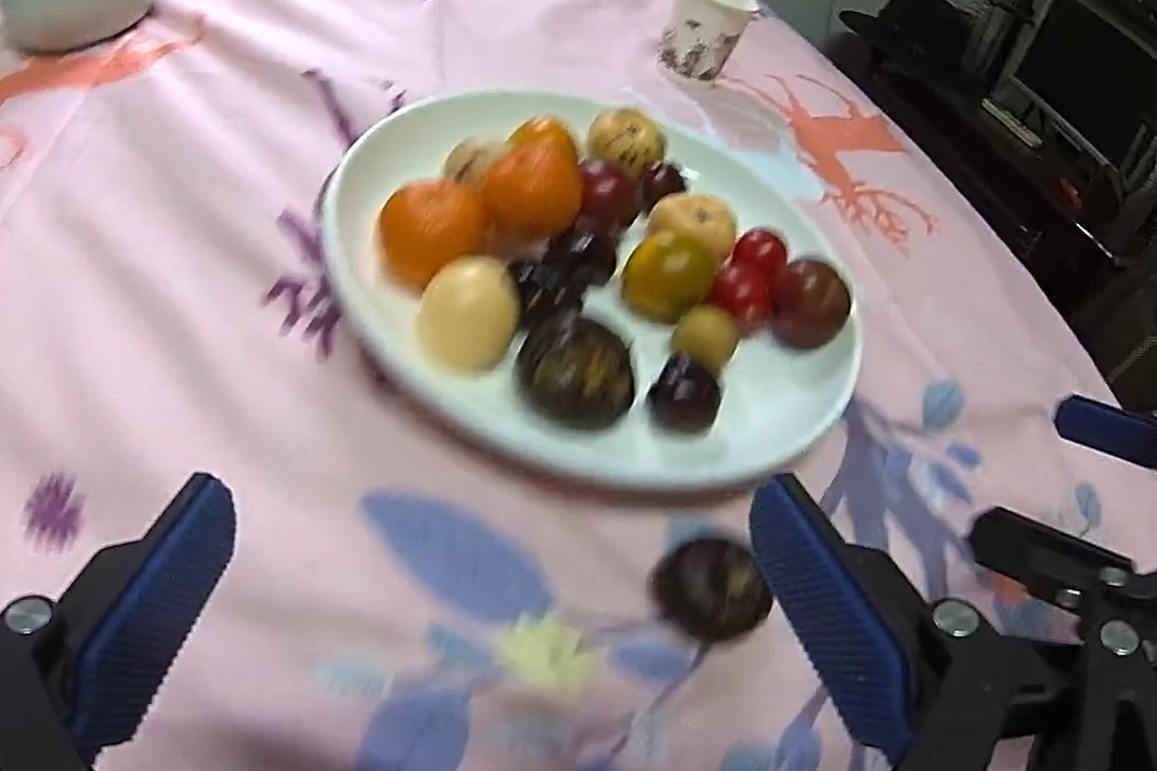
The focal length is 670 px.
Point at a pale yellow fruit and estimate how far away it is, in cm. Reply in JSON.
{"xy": [469, 314], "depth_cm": 24.5}
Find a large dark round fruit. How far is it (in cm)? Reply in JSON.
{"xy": [577, 374], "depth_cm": 23.5}
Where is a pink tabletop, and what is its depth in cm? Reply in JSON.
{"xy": [57, 309], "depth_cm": 24.6}
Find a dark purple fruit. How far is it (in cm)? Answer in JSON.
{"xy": [710, 590], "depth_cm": 19.4}
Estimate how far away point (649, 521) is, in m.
0.229
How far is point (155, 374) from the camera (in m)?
0.236
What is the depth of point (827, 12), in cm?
124.1
